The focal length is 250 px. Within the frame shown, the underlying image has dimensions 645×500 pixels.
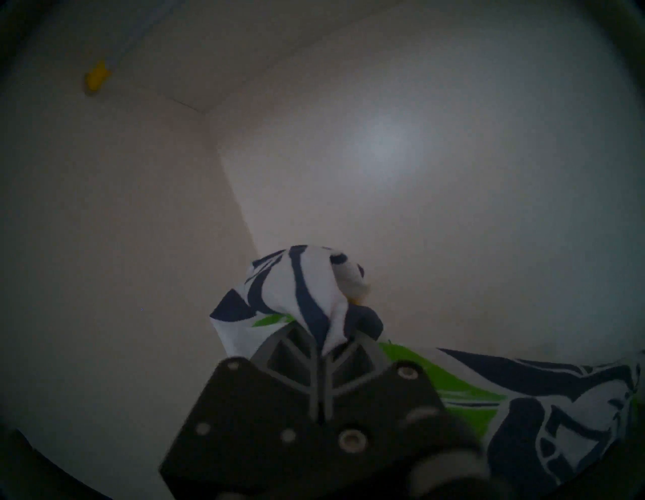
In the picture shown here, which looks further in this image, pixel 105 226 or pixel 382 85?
pixel 382 85

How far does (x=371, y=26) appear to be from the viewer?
37.2 cm

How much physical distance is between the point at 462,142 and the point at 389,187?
140 mm

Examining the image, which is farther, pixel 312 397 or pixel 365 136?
pixel 365 136

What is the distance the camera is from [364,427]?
54 mm

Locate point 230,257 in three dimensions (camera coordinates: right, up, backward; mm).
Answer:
(-163, -17, -436)

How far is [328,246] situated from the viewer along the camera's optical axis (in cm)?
45.9

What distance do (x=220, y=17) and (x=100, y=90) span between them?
218mm

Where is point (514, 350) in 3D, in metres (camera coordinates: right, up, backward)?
(0.367, -0.193, -0.410)

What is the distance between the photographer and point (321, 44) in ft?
1.313

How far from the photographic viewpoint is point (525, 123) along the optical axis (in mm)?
342

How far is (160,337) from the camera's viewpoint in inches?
10.95

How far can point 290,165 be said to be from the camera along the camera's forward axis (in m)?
0.458

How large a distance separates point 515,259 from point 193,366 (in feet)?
1.730

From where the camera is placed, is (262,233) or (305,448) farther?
(262,233)

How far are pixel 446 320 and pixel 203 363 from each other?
408 mm

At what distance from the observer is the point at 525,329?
1.311 feet
